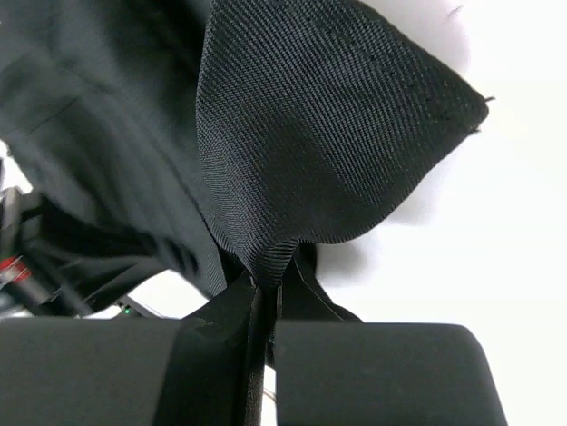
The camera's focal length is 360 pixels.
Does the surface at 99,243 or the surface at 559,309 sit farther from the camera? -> the surface at 99,243
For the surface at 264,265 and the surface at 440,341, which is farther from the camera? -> the surface at 264,265
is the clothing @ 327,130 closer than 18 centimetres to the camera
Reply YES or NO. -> YES
